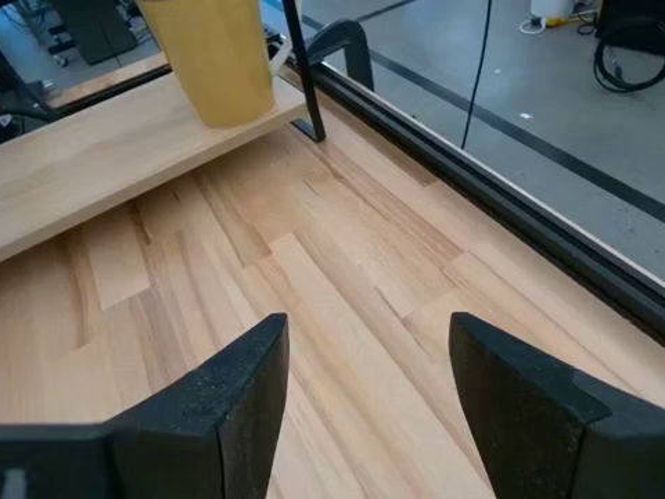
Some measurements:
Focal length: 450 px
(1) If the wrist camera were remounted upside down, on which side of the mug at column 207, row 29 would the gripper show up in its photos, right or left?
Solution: left
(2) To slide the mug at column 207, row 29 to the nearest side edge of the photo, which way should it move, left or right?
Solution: left
